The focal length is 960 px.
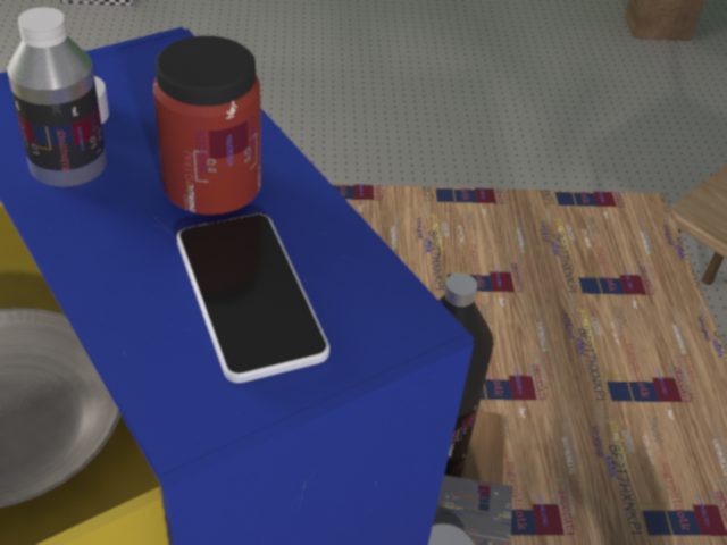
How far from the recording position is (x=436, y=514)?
3.254 feet

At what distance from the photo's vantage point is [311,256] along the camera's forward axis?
2.230ft

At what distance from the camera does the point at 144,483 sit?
676mm

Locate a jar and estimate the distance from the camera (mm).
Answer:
[208, 124], 639 mm

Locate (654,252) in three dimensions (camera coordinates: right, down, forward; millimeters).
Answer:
(437, -30, 1446)

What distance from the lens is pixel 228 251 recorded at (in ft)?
2.183

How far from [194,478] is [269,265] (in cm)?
16.8

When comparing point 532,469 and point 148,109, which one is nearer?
point 148,109

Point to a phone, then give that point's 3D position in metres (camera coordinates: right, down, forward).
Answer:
(251,298), at (-0.074, 0.017, 0.636)

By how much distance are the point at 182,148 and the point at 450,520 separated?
52.0cm

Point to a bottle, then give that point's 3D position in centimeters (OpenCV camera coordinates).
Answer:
(56, 101), at (-21.1, -11.8, 66.2)

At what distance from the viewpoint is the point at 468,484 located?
40.18 inches

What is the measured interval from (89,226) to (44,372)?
0.127 m

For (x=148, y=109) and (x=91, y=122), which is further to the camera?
(x=148, y=109)

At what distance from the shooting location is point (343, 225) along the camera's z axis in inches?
27.75

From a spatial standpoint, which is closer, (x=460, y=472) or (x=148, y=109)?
(x=148, y=109)

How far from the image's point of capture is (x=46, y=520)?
2.134ft

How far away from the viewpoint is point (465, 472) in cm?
114.5

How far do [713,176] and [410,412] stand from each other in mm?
1741

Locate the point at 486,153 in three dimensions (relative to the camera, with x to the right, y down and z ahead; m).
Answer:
(0.376, -0.362, 2.937)
